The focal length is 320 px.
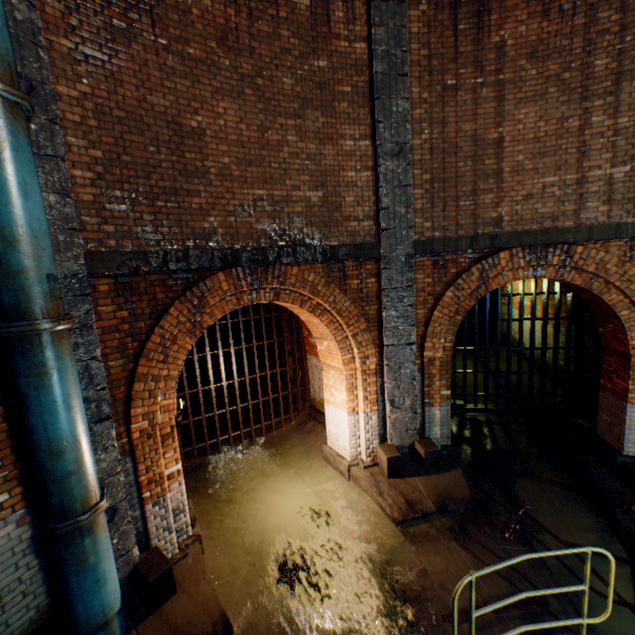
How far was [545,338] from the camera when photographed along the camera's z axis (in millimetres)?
9000

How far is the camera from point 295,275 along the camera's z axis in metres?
5.72

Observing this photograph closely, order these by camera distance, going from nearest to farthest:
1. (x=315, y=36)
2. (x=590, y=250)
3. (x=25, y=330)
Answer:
(x=25, y=330) < (x=315, y=36) < (x=590, y=250)

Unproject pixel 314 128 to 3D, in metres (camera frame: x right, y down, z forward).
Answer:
(-0.06, -3.39, 5.70)

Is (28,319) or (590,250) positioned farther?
(590,250)

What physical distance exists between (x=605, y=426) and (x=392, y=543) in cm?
545

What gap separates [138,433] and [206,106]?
4892 millimetres

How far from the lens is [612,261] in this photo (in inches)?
230

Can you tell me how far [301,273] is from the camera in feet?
18.9

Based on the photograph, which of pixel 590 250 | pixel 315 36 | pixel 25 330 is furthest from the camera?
pixel 590 250

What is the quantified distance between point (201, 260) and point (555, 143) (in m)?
6.73

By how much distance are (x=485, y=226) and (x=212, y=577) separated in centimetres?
779

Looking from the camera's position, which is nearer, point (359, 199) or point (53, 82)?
point (53, 82)

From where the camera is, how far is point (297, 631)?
4.22 meters

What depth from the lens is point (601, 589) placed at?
458 cm

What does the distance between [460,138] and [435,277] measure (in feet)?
8.85

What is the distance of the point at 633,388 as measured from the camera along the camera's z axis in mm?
6168

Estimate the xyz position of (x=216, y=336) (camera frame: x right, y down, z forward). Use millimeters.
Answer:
(-2537, 488, 8000)

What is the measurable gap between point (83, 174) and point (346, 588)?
6720mm

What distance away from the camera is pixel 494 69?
233 inches

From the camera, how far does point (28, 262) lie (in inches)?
120

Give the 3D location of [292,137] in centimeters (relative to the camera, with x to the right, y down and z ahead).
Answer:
(-44, -315, 556)
